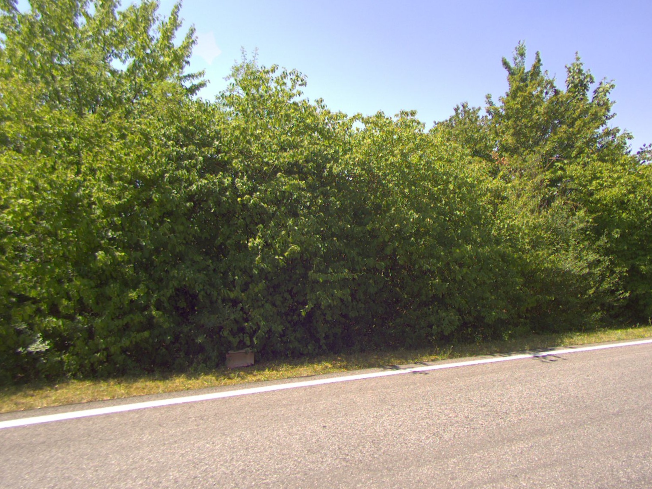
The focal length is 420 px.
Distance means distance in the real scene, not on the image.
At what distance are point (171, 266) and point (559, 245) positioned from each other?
10194mm

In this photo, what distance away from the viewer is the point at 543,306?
11442 millimetres

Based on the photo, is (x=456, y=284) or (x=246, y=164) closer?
(x=246, y=164)

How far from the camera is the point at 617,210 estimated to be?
11.9 metres

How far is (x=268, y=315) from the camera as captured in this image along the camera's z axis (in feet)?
21.8

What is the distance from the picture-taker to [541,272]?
979 cm

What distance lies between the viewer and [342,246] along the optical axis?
21.9ft

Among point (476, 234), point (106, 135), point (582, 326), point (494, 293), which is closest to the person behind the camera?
point (106, 135)

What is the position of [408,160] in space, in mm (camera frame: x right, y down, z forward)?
(1549, -1520, 8005)

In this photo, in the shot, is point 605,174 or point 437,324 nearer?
point 437,324

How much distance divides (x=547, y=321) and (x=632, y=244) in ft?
13.2

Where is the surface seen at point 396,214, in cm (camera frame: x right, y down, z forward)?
(112, -46, 670)

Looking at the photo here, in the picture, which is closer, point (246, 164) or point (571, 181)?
point (246, 164)

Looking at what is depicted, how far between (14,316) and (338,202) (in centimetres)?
472

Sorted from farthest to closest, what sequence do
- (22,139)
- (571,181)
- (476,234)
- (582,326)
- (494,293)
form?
(571,181) → (582,326) → (494,293) → (476,234) → (22,139)

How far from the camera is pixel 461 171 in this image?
781 cm

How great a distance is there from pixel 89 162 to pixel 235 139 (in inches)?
80.7

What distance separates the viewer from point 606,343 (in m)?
7.21

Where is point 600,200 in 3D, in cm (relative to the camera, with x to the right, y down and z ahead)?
(751, -115, 1173)

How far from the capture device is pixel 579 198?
1213 centimetres

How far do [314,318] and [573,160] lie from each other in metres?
9.69

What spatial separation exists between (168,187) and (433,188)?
4.55 metres

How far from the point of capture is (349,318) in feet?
24.9
